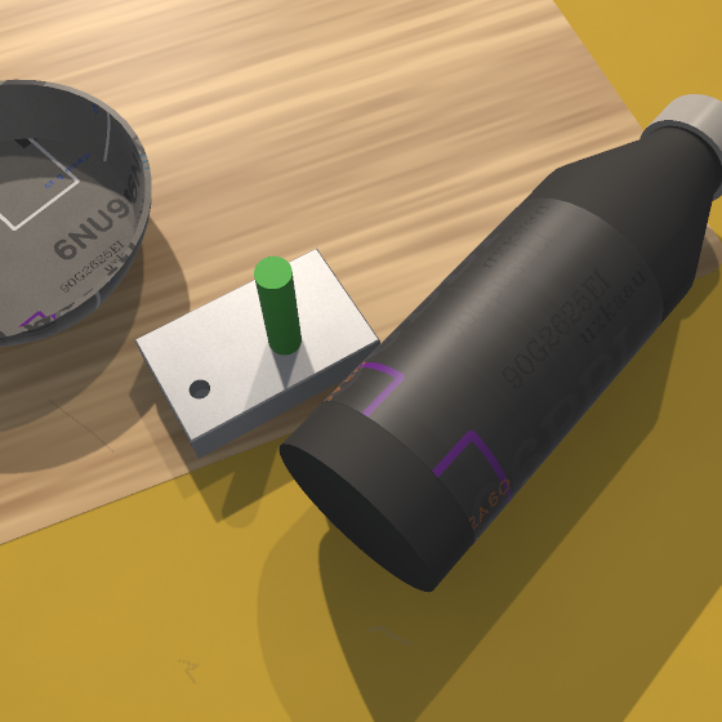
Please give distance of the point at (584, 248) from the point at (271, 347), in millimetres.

90

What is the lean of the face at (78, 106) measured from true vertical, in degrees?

18

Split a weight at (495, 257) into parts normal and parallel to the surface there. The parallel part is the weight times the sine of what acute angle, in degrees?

36

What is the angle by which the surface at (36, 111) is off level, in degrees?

66

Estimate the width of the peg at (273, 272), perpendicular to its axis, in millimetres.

10

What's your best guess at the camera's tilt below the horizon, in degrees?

64

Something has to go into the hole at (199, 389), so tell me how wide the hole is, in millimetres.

6

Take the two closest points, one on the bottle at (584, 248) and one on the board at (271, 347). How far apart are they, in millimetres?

9

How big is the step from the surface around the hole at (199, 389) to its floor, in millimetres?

7

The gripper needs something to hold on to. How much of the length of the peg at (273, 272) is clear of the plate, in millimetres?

37

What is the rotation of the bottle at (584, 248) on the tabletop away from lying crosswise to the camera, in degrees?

48

